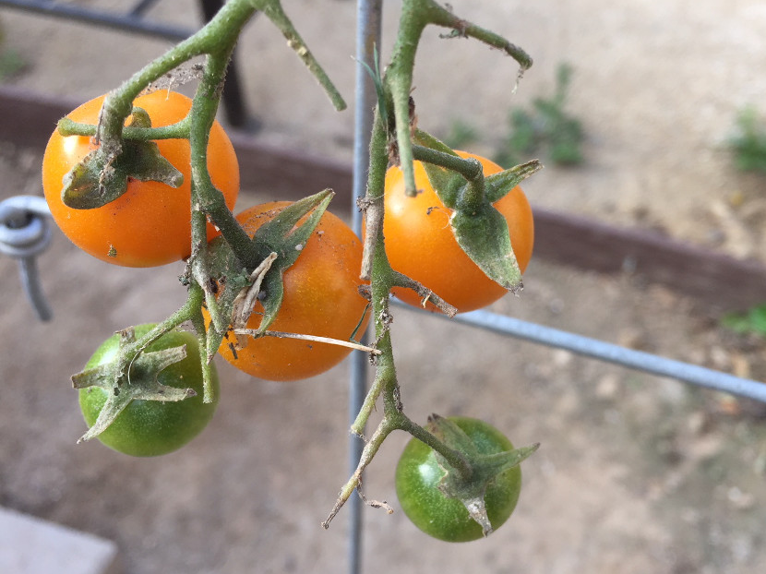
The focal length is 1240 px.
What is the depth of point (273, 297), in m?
0.160
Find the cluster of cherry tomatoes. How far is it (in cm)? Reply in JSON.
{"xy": [305, 293], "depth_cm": 16.3}
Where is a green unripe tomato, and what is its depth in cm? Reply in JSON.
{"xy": [154, 415], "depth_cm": 18.7}
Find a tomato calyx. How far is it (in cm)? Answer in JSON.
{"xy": [258, 280], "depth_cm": 15.6}
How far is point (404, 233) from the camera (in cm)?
17.4
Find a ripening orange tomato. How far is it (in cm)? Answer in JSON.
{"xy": [142, 203], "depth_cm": 16.2}
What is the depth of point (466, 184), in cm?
16.7
